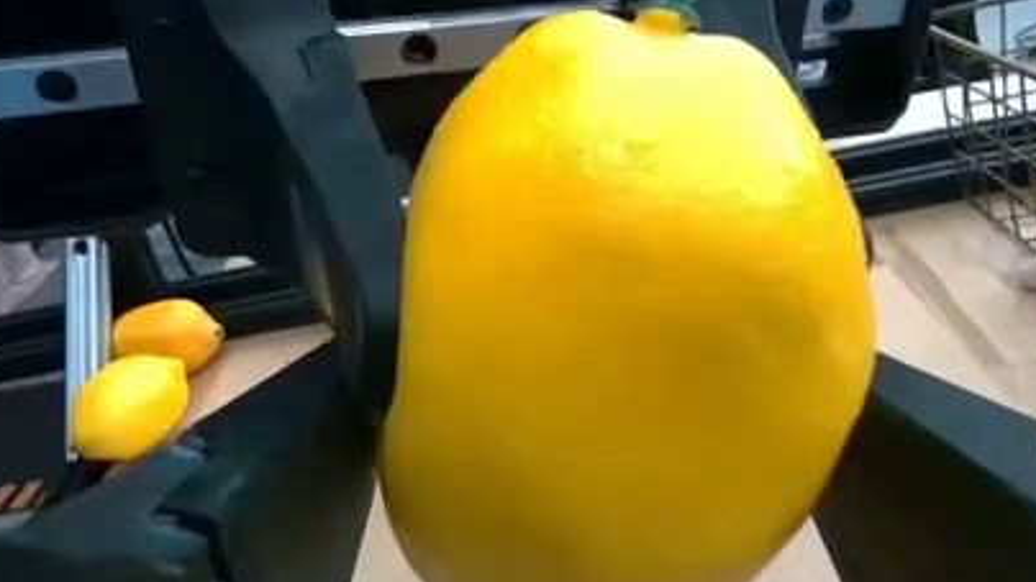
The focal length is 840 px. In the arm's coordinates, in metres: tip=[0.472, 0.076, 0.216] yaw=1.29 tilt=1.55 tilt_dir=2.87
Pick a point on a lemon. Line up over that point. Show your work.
Lemon: pixel (624, 311)
Spot straight below the gripper: below the picture
Error right in the picture ≈ 0.006 m
Error up in the picture ≈ -0.032 m, ignoring height (the point only appears above the landing spot because of the viewpoint)
Picture right, in the arm's axes = (cos(yaw), sin(yaw)) = (cos(1.29), sin(1.29)) = (0.277, 0.961)
Picture up, in the arm's axes = (-sin(yaw), cos(yaw)) = (-0.961, 0.277)
Move = error right * picture right + error up * picture up = 0.006 * (0.277, 0.961) + (-0.032) * (-0.961, 0.277) = (0.032, -0.003) m
Target = tip + move = (0.472, 0.076) + (0.032, -0.003) = (0.504, 0.073) m
Length of the move = sqrt(0.032^2 + (-0.003)^2) = 0.032 m
Lined up already (within 0.02 m)? 0.032 >= 0.02, so no
